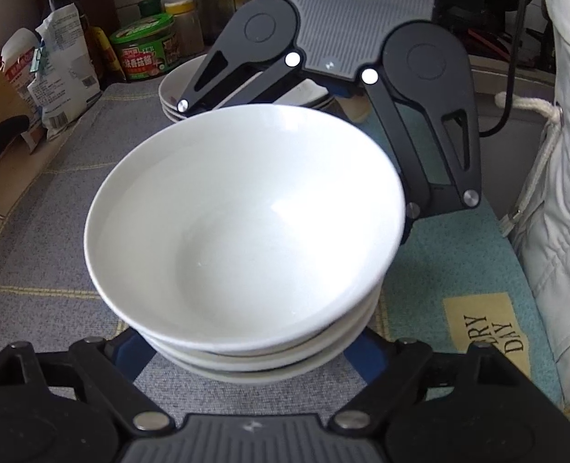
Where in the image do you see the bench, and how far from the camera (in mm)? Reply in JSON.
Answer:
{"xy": [40, 252], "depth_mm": 233}

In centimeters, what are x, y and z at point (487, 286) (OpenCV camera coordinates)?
(13.9, 3.6, 20.2)

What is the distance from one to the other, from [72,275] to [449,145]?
0.25 m

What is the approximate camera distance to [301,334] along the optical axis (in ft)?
0.27

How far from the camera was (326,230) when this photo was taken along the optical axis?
0.466 ft

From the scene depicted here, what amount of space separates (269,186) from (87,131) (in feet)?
1.08

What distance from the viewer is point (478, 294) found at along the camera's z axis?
19.9 centimetres

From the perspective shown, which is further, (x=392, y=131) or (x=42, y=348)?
(x=42, y=348)

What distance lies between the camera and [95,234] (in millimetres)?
107

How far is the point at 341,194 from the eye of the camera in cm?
13.7

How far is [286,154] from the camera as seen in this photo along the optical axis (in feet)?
0.48

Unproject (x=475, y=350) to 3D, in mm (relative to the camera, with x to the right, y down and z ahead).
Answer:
(59, 35, 88)

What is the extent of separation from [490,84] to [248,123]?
57.5 cm

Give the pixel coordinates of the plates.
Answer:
(176, 92)

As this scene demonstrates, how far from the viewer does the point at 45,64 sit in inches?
12.56

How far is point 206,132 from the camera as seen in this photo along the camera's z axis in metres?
0.14

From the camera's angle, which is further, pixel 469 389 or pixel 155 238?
pixel 155 238

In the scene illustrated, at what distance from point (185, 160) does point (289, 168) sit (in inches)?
1.78

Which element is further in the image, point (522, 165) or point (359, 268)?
point (522, 165)
